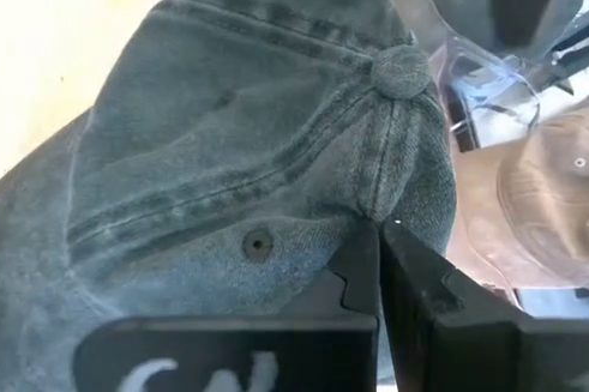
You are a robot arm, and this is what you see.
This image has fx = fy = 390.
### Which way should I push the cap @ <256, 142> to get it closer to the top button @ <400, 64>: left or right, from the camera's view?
Right

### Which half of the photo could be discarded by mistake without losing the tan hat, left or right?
Left

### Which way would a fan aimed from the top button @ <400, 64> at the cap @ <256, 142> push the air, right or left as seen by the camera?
Left

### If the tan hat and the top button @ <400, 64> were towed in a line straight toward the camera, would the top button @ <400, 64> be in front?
Yes

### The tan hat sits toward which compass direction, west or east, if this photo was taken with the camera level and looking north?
East

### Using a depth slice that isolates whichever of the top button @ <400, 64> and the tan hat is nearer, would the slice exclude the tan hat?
Yes

